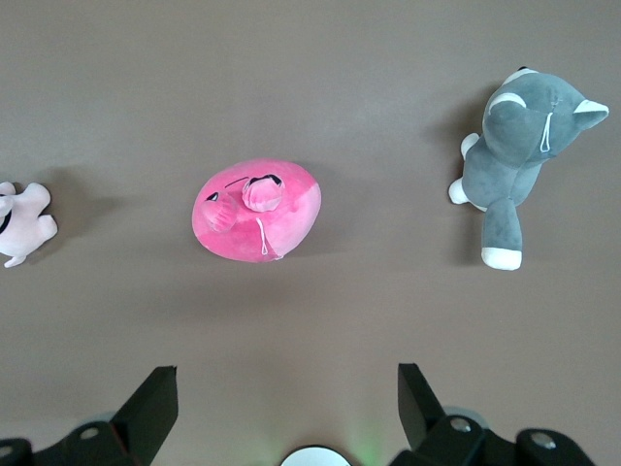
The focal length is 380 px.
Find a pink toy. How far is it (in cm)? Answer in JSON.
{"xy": [255, 211], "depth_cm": 47.2}
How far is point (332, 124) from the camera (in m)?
0.60
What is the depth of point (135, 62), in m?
0.59
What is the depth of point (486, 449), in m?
0.10
